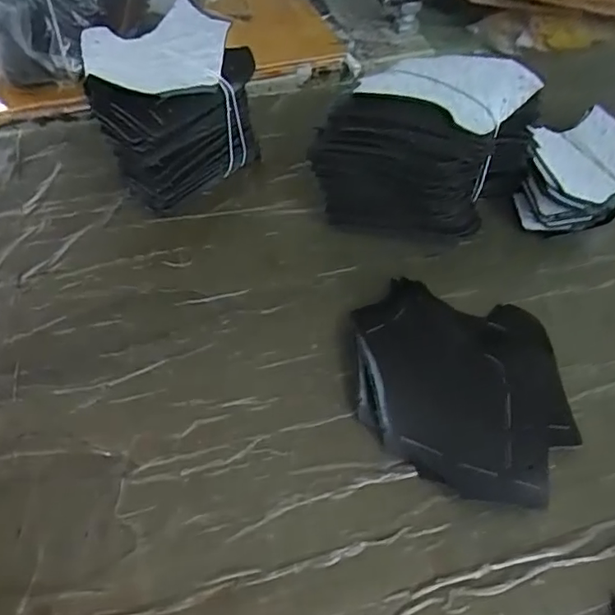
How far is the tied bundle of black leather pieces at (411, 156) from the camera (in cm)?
43.9
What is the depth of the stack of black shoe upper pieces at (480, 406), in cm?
35.6
